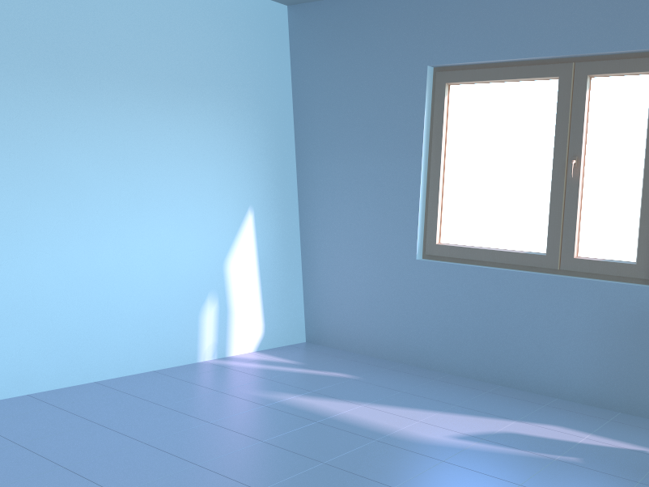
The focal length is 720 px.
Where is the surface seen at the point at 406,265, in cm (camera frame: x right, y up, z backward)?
(55, -15, -479)

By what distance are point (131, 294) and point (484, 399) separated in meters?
2.12

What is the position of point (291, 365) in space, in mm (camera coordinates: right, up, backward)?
(-212, -788, -4652)

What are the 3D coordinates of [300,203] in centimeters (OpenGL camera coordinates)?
(-18, 30, -535)

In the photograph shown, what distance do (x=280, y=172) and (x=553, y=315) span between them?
217cm

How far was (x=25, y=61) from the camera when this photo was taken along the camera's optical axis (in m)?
3.72

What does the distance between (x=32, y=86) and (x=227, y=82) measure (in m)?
1.43

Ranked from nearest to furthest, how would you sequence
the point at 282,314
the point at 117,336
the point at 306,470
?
the point at 306,470 < the point at 117,336 < the point at 282,314

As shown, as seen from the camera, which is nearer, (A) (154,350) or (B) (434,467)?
(B) (434,467)

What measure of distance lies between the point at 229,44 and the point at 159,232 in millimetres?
1442

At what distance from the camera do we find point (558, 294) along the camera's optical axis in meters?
4.15

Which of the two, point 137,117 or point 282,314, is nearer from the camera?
point 137,117

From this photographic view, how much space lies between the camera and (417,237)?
4730 mm

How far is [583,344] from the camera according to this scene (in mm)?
4071

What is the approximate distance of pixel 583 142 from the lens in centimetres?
410

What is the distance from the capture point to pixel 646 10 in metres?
3.80

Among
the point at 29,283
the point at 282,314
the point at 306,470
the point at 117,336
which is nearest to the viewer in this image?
the point at 306,470

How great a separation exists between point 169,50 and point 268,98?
90 centimetres

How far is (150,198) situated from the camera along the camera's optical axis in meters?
4.30

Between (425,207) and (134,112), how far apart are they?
1.94 metres

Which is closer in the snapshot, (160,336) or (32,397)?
(32,397)

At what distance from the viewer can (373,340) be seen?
498cm

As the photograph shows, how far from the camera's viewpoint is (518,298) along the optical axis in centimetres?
431
